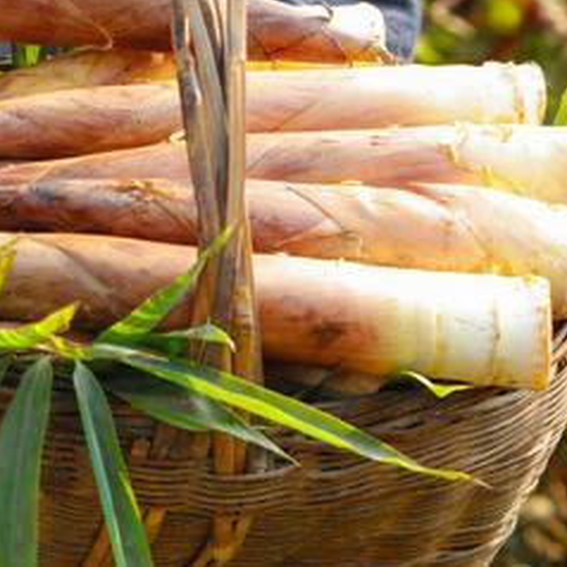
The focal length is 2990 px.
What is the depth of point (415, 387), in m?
0.96
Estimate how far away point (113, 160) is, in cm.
102.6
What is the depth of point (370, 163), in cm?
101.3
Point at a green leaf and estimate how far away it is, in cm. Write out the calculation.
Position in the image: (263, 403)
Edge pixels: (91, 346), (463, 475)
Apparent size = √((463 − 91)² + (475 − 346)²) = 394 px
Actual size ≈ 12.0 cm
Distance from the camera = focal length × actual size / apparent size = 2990 × 12.0 / 394 = 91.1 cm
